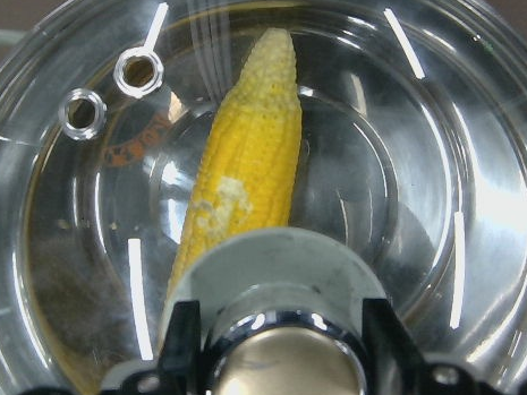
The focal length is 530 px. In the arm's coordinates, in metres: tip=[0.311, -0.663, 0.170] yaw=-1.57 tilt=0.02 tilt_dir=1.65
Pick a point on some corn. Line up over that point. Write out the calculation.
Corn: at (245, 180)
Where the gripper would land: (280, 327)
Offset right in the image ≈ -0.011 m
Offset up in the image ≈ 0.031 m
Image right, in the arm's axes = (cos(yaw), sin(yaw)) = (cos(-1.57), sin(-1.57)) = (0.001, -1.000)
Image up, in the arm's axes = (-sin(yaw), cos(yaw)) = (1.000, 0.001)
Move = offset right * image right + offset up * image up = -0.011 * (0.001, -1.000) + 0.031 * (1.000, 0.001) = (0.031, 0.011) m
Goal = tip + move = (0.311, -0.663) + (0.031, 0.011) = (0.342, -0.652) m
Length of the move = sqrt(0.031^2 + 0.011^2) = 0.033 m
Lined up to begin with (within 0.02 m)? 0.033 >= 0.02, so no
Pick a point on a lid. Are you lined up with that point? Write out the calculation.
Lid: at (447, 161)
Where the gripper would land: (280, 327)
Offset right in the image ≈ 0.085 m
Offset up in the image ≈ 0.034 m
Image right, in the arm's axes = (cos(yaw), sin(yaw)) = (cos(-1.57), sin(-1.57)) = (0.001, -1.000)
Image up, in the arm's axes = (-sin(yaw), cos(yaw)) = (1.000, 0.001)
Move = offset right * image right + offset up * image up = 0.085 * (0.001, -1.000) + 0.034 * (1.000, 0.001) = (0.034, -0.085) m
Goal = tip + move = (0.311, -0.663) + (0.034, -0.085) = (0.345, -0.748) m
Length of the move = sqrt(0.034^2 + (-0.085)^2) = 0.092 m
Lined up (within 0.02 m)? 0.092 >= 0.02, so no
